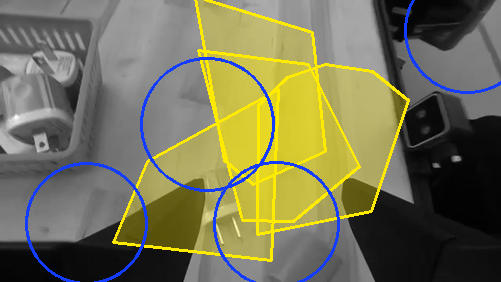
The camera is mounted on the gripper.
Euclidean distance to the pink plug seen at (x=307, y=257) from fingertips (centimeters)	8
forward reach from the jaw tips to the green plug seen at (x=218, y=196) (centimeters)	5
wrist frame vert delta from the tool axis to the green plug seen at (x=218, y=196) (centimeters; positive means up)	-4
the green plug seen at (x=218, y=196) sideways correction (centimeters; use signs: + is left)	3
